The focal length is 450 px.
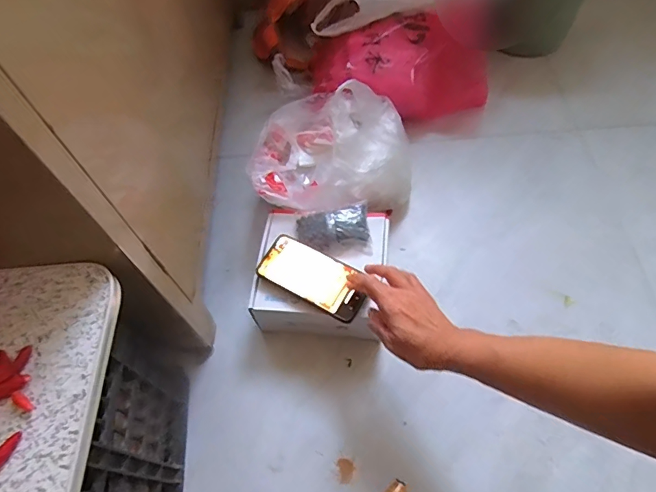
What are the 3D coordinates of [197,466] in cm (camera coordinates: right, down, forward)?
(-19.0, 32.0, 65.8)

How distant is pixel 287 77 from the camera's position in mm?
961

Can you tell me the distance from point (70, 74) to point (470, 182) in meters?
0.90

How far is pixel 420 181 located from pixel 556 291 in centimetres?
30.7

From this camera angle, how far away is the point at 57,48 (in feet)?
3.21

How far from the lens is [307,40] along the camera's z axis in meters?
1.09

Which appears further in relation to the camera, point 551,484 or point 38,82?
point 38,82

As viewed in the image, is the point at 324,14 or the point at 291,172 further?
the point at 324,14

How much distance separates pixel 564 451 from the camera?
2.024ft

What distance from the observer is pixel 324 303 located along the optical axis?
647 millimetres

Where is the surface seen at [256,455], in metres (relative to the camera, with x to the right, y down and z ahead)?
(-0.103, 0.303, 0.655)

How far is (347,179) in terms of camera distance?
0.73 metres

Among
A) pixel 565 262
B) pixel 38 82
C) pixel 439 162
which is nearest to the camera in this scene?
pixel 565 262

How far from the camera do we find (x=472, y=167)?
898mm

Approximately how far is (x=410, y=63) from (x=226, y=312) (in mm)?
615

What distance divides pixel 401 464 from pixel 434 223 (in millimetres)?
412

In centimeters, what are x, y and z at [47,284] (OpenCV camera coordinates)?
(-28.3, 3.9, 45.7)

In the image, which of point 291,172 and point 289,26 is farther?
point 289,26

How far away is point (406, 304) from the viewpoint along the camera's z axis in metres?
0.54

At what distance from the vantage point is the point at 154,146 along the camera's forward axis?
3.029ft

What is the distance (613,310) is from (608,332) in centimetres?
4.6

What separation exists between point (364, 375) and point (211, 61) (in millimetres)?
735

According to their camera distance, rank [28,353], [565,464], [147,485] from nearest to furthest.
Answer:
1. [28,353]
2. [147,485]
3. [565,464]
